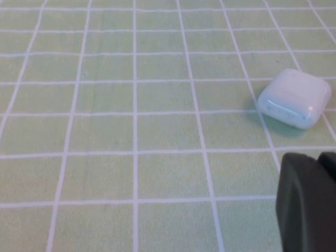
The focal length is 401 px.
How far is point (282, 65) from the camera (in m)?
0.35
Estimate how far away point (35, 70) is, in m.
0.35
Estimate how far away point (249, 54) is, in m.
0.37
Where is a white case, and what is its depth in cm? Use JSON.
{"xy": [295, 97], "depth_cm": 29.3}
